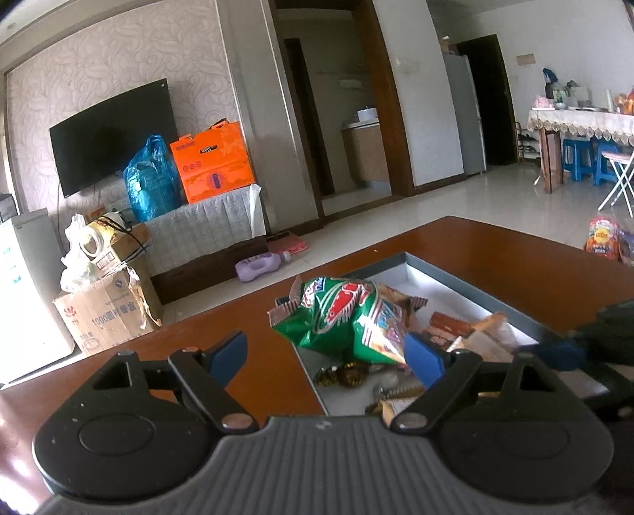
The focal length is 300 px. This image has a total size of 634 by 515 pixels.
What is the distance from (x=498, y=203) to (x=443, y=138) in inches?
41.72

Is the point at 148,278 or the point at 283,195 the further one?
the point at 283,195

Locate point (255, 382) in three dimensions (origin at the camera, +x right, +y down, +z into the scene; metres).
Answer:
(-0.068, 0.115, 0.267)

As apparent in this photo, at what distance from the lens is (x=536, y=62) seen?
2668mm

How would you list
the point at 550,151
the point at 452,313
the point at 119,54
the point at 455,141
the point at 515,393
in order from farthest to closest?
1. the point at 455,141
2. the point at 550,151
3. the point at 119,54
4. the point at 452,313
5. the point at 515,393

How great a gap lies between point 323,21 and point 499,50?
2.65 meters

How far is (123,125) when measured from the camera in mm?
1443

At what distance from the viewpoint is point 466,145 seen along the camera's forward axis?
2.97m

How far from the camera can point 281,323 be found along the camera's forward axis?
0.24m

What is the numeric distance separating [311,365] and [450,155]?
3.18 meters

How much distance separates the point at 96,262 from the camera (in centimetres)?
108.4

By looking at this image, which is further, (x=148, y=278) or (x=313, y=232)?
(x=313, y=232)

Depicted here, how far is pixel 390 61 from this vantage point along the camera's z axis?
2.25m

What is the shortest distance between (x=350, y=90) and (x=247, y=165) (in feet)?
8.50

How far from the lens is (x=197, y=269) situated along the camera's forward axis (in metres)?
1.62

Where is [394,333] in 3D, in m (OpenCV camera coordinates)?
(0.052, 0.052, 0.215)

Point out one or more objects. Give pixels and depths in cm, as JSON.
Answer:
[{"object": "green prawn cracker bag", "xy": [348, 317], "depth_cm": 24.0}]

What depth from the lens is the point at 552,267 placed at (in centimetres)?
31.5
